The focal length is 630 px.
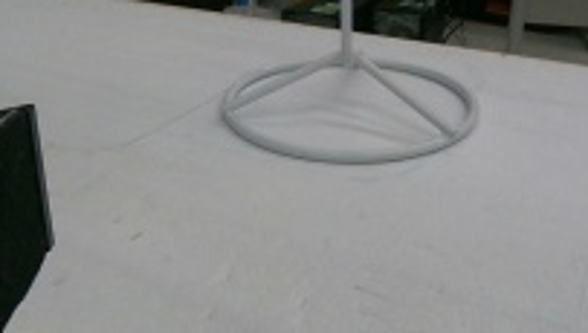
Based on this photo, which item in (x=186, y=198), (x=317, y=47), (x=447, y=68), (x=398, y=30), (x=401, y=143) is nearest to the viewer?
(x=186, y=198)

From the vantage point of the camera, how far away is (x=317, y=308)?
0.203 meters

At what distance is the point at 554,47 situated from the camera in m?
2.433

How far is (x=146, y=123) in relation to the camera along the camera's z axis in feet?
1.071

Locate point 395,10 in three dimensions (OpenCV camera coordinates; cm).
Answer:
(29.2, -45.4, 179.3)

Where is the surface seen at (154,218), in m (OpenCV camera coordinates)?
(-0.054, 0.020, 0.248)

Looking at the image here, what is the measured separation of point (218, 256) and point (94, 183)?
7.9cm

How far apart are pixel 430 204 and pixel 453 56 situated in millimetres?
194

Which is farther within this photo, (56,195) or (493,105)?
(493,105)

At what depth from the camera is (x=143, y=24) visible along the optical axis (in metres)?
0.497

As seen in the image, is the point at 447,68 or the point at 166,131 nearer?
the point at 166,131

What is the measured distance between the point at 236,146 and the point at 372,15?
1566 mm

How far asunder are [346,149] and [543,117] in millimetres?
111

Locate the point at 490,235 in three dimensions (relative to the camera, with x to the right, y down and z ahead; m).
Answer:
(0.072, 0.025, 0.237)

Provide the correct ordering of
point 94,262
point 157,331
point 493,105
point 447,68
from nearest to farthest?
1. point 157,331
2. point 94,262
3. point 493,105
4. point 447,68

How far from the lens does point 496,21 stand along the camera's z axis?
2896mm

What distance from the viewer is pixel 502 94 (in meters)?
0.362

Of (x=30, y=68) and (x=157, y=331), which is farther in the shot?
(x=30, y=68)

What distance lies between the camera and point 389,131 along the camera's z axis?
316 millimetres

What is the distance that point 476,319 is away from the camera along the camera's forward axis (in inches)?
7.83

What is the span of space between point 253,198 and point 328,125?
0.259 ft

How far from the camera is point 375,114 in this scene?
0.335 m

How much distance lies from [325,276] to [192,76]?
208 millimetres
